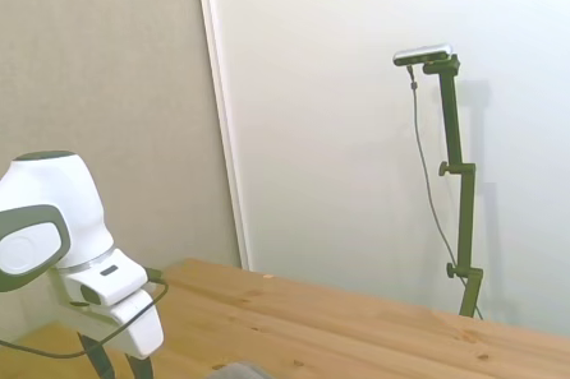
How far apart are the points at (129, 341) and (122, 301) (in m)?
0.052
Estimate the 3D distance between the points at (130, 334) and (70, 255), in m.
0.116
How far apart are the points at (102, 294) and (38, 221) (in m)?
0.108
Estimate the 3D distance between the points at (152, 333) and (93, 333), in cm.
10.6
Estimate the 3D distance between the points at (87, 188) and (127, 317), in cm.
15.7
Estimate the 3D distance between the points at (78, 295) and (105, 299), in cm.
4.9
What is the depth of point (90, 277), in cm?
58.8
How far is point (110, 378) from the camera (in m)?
0.723
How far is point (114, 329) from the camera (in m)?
0.614
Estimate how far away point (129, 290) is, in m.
0.586
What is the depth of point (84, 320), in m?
0.658
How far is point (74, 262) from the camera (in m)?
0.588
